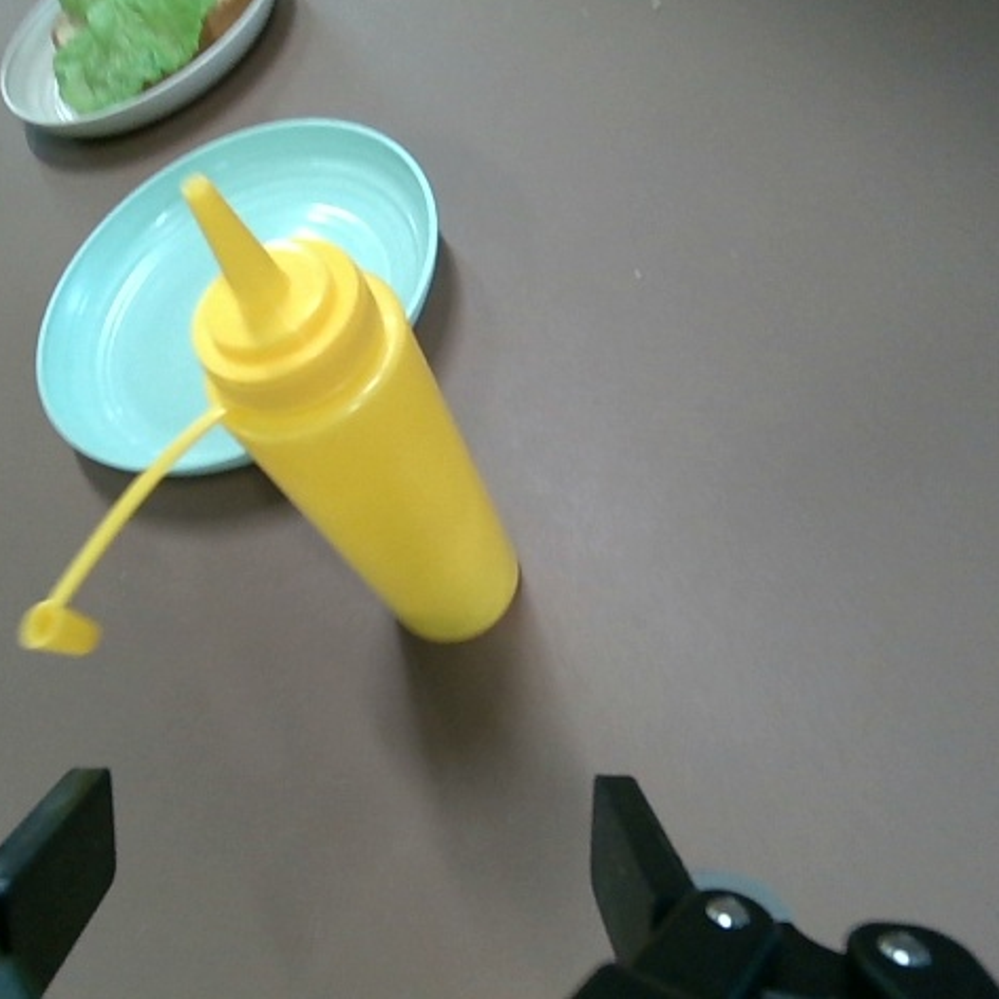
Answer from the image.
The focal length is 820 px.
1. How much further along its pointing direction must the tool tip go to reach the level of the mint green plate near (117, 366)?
237 millimetres
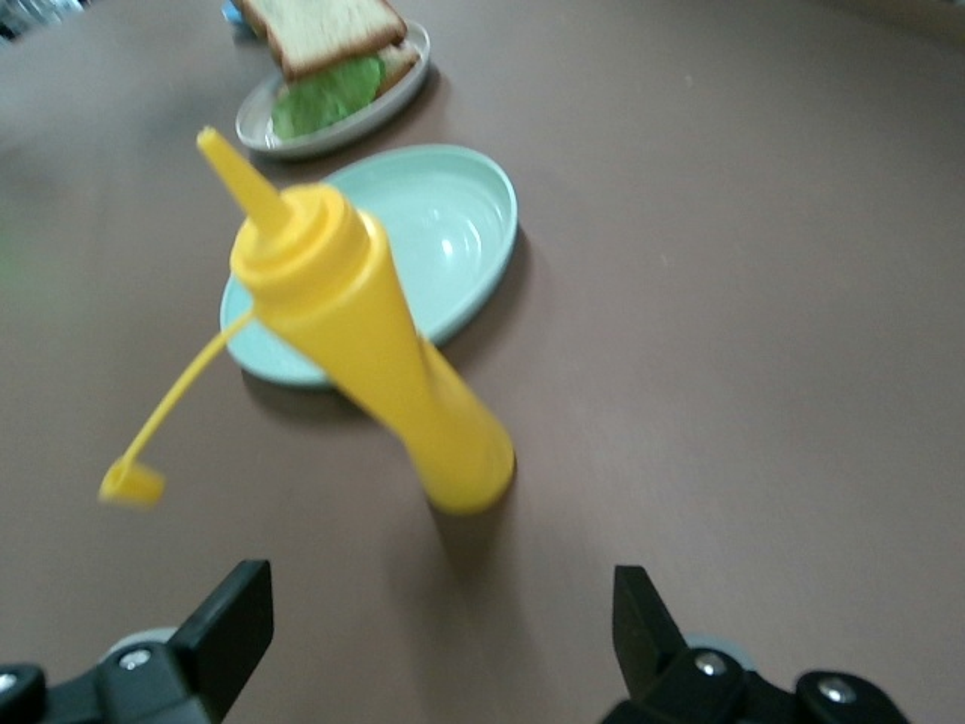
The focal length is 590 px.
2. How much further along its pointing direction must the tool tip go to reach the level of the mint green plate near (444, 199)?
249 millimetres
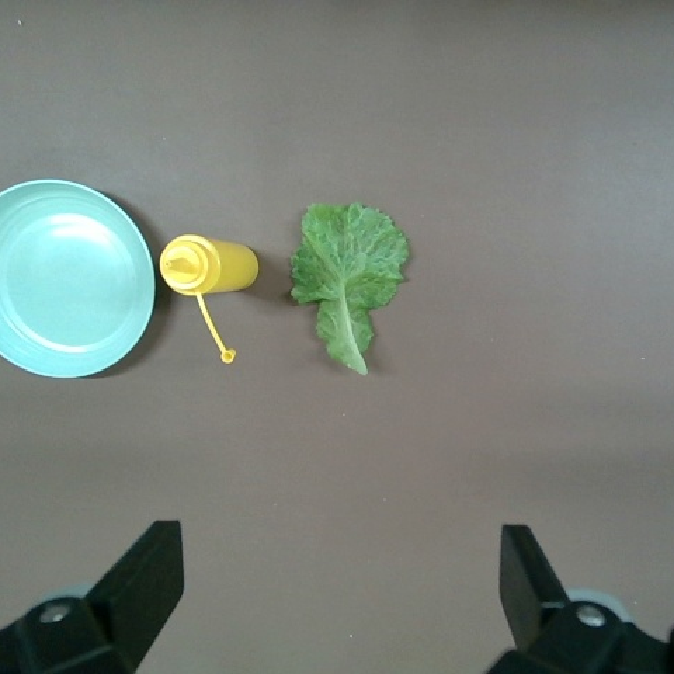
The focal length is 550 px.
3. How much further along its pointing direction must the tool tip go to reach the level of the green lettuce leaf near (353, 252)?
395 millimetres
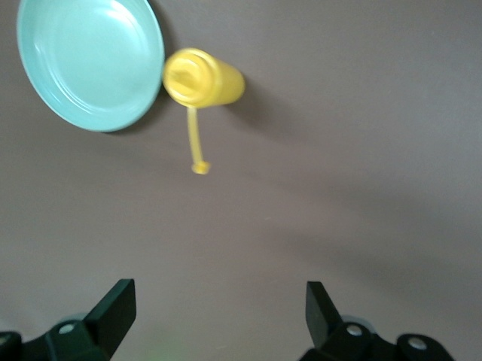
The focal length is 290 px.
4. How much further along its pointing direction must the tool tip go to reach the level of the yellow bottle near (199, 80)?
82 millimetres
